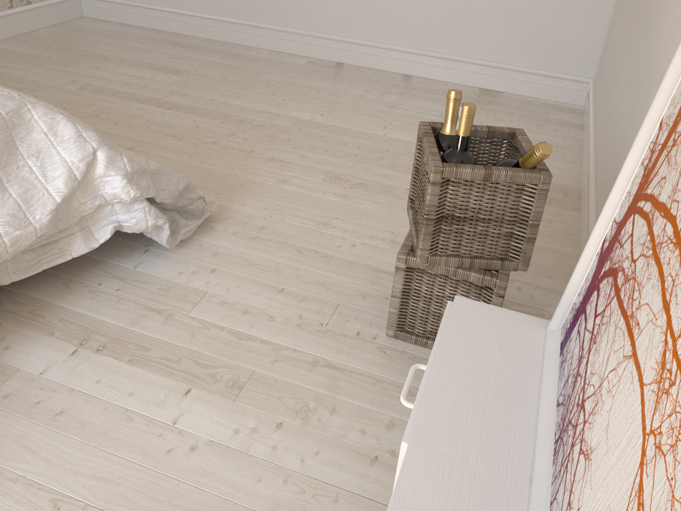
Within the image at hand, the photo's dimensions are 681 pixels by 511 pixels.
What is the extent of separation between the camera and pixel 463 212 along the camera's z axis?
4.88 feet

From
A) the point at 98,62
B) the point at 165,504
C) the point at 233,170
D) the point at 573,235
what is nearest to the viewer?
the point at 165,504

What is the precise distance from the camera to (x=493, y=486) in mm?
850

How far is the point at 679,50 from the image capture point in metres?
0.81

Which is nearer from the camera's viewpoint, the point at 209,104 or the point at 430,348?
the point at 430,348

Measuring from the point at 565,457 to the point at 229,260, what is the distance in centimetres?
136

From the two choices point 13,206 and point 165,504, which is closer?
point 165,504

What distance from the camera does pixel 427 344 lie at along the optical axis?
171cm

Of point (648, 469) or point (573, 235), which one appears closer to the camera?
point (648, 469)

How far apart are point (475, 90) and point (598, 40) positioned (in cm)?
68

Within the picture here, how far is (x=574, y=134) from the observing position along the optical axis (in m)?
3.06

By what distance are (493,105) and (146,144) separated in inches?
71.4

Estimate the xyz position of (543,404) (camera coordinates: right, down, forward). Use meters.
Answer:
(0.30, 0.21, 0.95)

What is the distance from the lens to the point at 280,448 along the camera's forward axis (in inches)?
55.8

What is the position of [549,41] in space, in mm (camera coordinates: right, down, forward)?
(1122, -1146, 3305)

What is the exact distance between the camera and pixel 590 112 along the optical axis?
2902 millimetres

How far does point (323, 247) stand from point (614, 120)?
109 cm

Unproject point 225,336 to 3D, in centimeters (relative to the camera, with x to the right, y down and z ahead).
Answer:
(-30, 21, 169)

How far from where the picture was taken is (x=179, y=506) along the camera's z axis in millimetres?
1289

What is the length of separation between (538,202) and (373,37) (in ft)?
8.07

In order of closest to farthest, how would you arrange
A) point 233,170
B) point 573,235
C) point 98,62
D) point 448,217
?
point 448,217, point 573,235, point 233,170, point 98,62

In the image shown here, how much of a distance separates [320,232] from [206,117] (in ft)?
3.57

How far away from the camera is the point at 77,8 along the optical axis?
4120 mm
